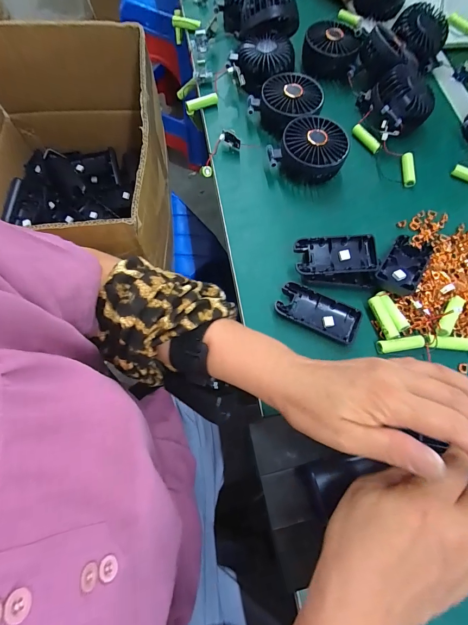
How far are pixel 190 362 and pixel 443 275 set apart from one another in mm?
328

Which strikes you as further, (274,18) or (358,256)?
(274,18)

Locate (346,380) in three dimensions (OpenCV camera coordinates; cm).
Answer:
(7.6, 4.6, 21.0)

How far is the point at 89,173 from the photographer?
1.933ft

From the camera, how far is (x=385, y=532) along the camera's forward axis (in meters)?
0.19

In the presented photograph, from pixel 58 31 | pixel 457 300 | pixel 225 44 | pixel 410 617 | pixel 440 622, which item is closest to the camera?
pixel 410 617

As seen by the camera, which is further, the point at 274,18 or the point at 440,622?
the point at 274,18

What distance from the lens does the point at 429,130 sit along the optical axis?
18.04 inches

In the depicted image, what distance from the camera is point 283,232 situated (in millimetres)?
399

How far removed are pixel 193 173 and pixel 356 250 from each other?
1161mm

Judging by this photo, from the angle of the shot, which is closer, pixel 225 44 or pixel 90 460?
pixel 90 460

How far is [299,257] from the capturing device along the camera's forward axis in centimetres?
38.1

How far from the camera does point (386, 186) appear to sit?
0.43 m

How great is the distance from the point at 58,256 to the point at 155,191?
192 millimetres

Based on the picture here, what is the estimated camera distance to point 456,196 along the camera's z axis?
433 millimetres

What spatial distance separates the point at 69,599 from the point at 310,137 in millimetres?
477

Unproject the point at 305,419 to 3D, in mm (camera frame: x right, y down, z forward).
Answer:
(49, 74, 215)

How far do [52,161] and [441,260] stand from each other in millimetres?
673

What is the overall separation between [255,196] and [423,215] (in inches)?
8.79

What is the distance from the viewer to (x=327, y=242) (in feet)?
1.20

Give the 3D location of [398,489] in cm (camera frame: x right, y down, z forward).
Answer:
(10.6, 11.4, 20.1)

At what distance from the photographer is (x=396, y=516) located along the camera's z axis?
19.0 cm

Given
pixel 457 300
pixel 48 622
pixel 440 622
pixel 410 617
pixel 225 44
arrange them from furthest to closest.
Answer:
pixel 225 44 → pixel 457 300 → pixel 440 622 → pixel 410 617 → pixel 48 622
